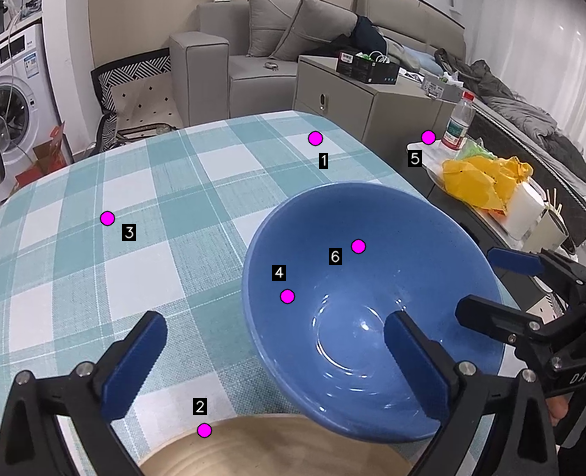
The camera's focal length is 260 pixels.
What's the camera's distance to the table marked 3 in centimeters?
26
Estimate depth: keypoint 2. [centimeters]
11
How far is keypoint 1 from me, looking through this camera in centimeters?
43
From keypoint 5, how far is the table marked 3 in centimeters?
101
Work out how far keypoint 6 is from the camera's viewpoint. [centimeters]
20
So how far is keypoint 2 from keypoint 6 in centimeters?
17
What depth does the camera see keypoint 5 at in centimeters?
84
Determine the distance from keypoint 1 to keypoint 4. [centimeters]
34
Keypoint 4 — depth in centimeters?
16
